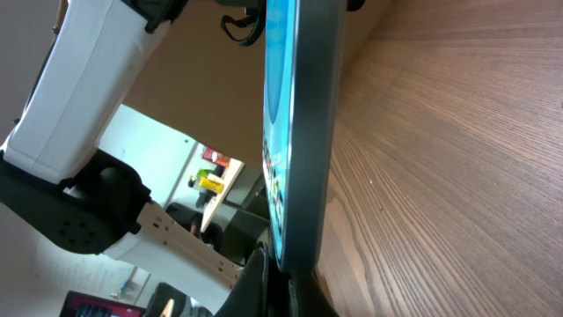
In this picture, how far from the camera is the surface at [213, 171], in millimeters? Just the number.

2786

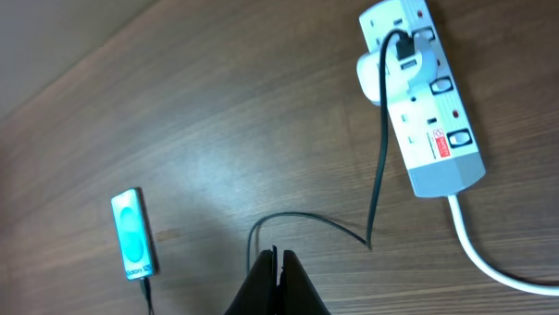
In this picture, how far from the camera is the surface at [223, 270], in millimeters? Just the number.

423

